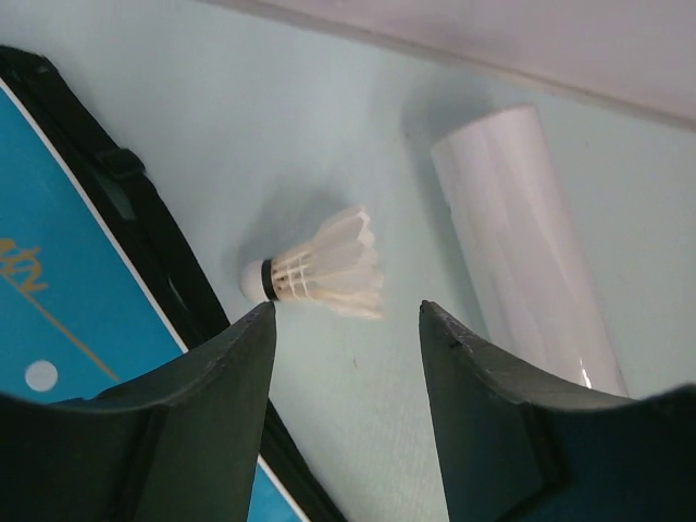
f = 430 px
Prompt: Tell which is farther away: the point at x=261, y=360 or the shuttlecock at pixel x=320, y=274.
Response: shuttlecock at pixel x=320, y=274

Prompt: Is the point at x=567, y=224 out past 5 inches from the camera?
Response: yes

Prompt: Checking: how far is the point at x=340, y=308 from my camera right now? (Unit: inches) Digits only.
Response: 10.4

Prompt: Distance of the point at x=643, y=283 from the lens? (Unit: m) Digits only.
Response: 0.295

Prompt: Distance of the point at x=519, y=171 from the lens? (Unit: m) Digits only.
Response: 0.225

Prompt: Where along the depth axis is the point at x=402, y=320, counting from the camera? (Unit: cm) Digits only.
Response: 27.5

